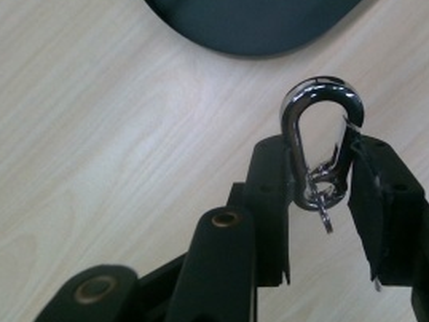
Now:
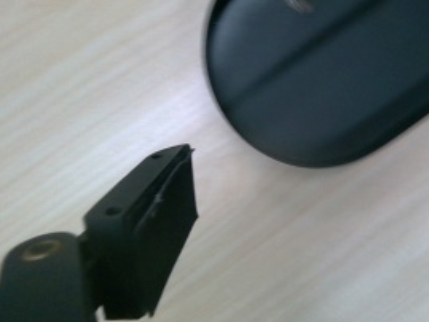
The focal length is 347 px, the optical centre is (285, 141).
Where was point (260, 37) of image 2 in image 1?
out of view
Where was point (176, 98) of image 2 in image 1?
[113, 11]
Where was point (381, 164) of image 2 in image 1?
[351, 49]
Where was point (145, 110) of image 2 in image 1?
[84, 31]
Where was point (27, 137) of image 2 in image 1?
out of view
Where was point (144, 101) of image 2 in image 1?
[80, 20]
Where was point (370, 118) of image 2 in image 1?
out of view
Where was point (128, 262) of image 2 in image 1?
on the gripper
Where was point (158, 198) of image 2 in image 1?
on the gripper
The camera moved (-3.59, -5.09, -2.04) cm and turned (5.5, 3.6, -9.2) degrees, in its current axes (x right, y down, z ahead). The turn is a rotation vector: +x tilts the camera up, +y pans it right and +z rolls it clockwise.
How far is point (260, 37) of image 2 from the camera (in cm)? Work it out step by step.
Same point in image 1: out of view, so can't triangulate
Depth ≈ 24.9 cm
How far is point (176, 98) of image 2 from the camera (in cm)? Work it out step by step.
Same point in image 1: (113, 11)
Lens distortion: small
Corrected for the turn = (113, 11) rotated by (-5.5, -3.6, 9.2) degrees = (112, 17)
Parallax in y = 17 − 98 = -81 px
Pixels from centre = 17 − 141 = -124 px
Depth = (focal length × move down − pixels from centre × move ahead) ÷ parallax = (347 × (-5.09) − (-124) × (-2.04)) ÷ (-81) = (-1766.23 − 252.96) ÷ (-81) = -2019.19 ÷ (-81) = 24.9 cm
